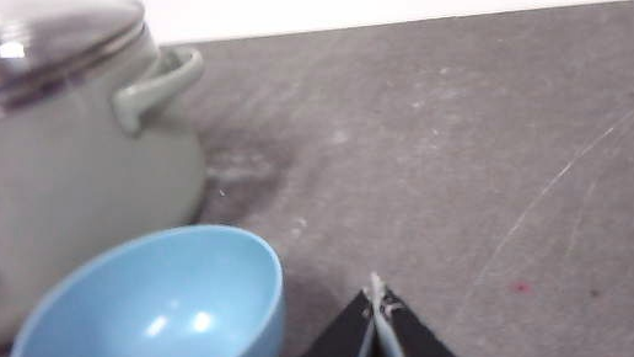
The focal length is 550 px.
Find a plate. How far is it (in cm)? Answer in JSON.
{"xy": [154, 319], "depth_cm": 29.8}
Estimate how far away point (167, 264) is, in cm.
30.2
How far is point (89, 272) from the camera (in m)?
0.28
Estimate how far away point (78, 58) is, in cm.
29.6
